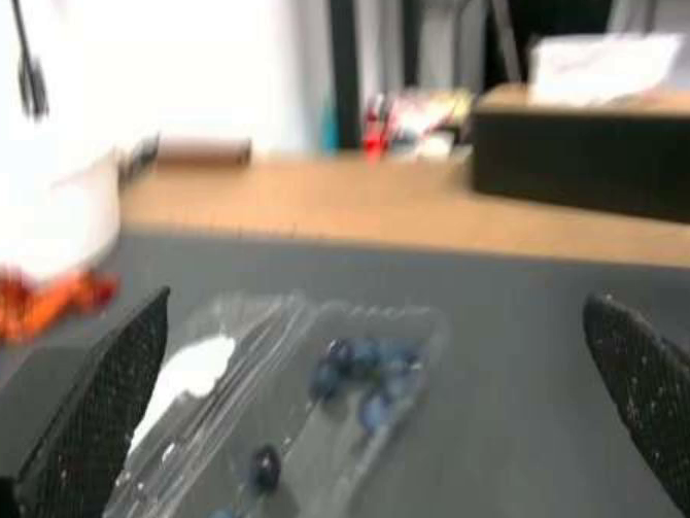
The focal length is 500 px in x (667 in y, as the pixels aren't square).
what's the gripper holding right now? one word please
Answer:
nothing
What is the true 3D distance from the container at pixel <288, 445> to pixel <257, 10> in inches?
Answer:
24.5 inches
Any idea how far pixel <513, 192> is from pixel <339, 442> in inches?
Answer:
14.4 inches
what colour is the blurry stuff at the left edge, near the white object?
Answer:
it's orange and red.
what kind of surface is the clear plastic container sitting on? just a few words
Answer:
a dark grey flat surface
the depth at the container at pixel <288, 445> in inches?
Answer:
12.9 inches
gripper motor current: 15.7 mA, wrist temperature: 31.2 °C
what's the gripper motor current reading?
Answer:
the gripper motor current is 15.7 mA.
